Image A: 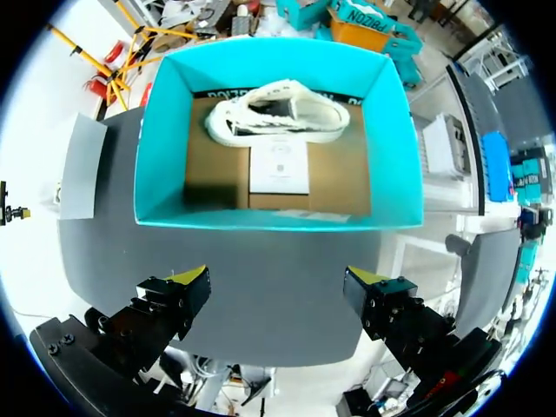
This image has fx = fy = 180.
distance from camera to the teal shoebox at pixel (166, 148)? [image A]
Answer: around 10.4 inches
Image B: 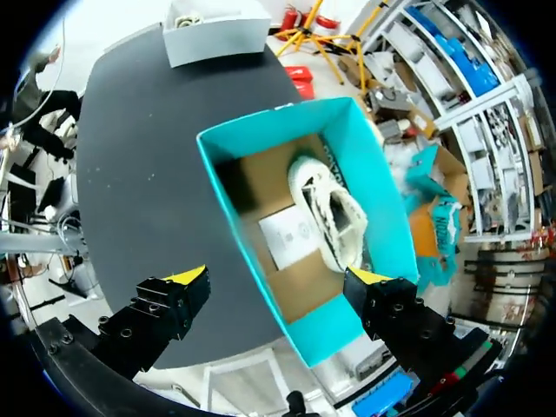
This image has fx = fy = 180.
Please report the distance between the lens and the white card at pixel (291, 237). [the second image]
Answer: around 15.4 inches
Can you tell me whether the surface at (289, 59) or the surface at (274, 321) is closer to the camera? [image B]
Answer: the surface at (274, 321)
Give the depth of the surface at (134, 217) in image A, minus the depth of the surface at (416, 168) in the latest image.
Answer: -29.5 inches
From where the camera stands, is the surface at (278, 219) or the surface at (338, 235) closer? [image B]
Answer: the surface at (338, 235)
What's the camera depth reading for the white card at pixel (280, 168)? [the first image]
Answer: around 13.9 inches
